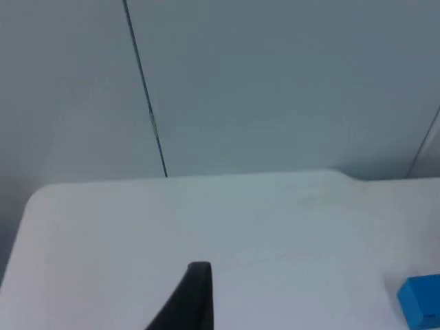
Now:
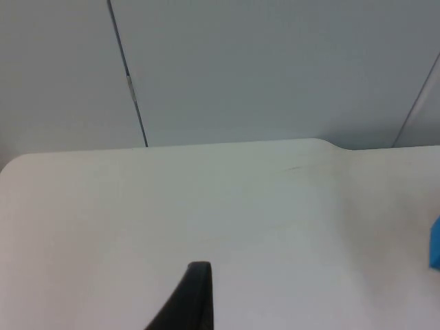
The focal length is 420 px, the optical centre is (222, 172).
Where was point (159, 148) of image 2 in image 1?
[178, 178]
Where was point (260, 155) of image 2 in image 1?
[275, 184]
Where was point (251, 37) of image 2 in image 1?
[266, 75]
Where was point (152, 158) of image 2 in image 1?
[171, 188]
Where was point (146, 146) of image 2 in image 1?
[166, 175]
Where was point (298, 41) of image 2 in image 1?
[310, 78]
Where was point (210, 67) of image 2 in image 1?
[227, 102]
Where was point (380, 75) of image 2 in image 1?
[391, 109]
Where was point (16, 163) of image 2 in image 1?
[43, 193]
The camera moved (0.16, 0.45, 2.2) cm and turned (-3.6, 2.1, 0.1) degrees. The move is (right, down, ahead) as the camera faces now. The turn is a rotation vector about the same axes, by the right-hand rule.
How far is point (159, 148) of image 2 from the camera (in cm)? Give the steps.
Match in image 1: (178, 178)
Lens distortion: small
With the camera's turn undone = (178, 178) rotated by (3.6, -2.1, -0.1) degrees = (162, 152)
Parallax in y = 152 - 148 = 4 px, too small to triangulate
Depth by eye ≈ 65.3 cm
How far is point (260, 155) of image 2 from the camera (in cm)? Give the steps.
Match in image 1: (275, 184)
Lens distortion: small
With the camera's turn undone = (275, 184) rotated by (3.6, -2.1, -0.1) degrees = (259, 158)
Parallax in y = 158 - 155 = 3 px, too small to triangulate
Depth by eye ≈ 64.7 cm
